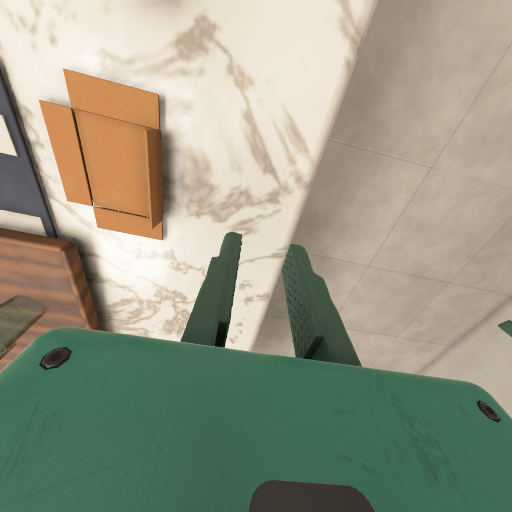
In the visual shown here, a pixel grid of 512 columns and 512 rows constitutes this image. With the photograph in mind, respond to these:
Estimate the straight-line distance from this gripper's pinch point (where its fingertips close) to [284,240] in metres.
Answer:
0.188

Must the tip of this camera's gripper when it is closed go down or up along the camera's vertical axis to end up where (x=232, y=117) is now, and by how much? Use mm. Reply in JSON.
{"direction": "up", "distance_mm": 158}

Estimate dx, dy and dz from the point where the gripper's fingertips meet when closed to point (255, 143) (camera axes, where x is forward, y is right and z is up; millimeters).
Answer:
(109, -5, 134)

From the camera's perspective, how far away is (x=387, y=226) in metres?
1.140

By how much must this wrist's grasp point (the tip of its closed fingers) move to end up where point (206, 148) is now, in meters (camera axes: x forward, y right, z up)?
(0.113, -0.069, 0.130)

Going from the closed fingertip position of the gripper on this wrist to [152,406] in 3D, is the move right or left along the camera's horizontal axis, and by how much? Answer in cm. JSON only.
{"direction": "left", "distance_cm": 2.3}

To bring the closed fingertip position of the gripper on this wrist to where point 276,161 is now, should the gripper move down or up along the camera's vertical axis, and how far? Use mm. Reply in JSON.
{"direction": "up", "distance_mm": 116}

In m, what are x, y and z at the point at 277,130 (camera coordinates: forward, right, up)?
(0.247, 0.027, 0.155)

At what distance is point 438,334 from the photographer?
163.5 cm

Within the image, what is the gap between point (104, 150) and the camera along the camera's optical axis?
10.12 inches

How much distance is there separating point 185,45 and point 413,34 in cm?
103.2

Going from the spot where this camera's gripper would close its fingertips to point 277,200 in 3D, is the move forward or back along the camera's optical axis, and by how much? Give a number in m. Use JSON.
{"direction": "forward", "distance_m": 0.147}

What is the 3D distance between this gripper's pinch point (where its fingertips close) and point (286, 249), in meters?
0.202

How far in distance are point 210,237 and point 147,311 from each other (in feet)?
0.768

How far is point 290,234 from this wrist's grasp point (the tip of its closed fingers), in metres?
0.188

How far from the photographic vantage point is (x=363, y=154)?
0.948m

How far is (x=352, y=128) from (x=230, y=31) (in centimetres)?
89.7

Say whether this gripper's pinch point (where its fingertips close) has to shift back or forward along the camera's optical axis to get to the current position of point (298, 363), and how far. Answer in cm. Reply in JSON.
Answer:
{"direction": "back", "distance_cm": 9.9}

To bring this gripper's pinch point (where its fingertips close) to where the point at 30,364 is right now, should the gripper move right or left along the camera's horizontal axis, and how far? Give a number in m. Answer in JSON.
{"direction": "left", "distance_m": 0.045}

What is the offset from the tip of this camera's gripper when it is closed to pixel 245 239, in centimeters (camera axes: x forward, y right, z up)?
(18.2, -2.2, 1.8)
